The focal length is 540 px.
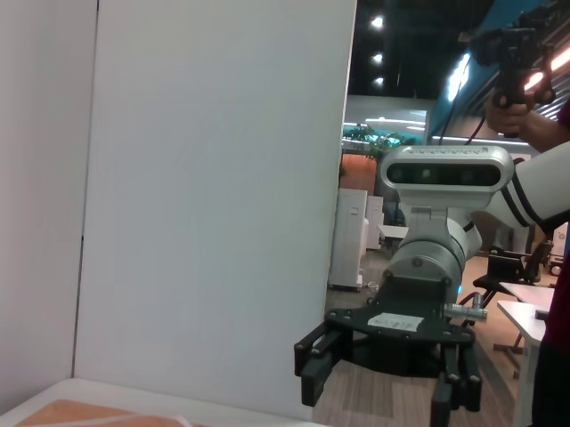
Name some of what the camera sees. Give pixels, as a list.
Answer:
- person (534, 124)
- box (89, 416)

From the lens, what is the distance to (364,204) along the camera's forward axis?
425.7cm

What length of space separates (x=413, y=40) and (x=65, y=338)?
471.9 centimetres

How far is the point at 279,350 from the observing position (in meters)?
0.82

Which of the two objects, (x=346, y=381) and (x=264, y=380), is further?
(x=346, y=381)

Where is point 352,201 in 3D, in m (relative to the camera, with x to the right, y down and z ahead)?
(0.578, -0.115, 4.290)

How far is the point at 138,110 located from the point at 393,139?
4.33 metres

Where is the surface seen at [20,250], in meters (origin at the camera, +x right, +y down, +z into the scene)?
(-0.365, 0.049, 0.775)

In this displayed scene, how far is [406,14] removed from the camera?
4848mm

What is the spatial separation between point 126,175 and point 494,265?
312.7 cm

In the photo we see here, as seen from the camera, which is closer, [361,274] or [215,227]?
[215,227]

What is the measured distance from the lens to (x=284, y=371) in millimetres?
822

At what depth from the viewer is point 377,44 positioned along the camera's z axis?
504.3cm

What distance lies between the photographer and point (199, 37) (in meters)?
0.80

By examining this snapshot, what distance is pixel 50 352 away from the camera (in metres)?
0.86

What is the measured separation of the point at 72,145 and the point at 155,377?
15.25 inches

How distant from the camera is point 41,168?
30.94 inches
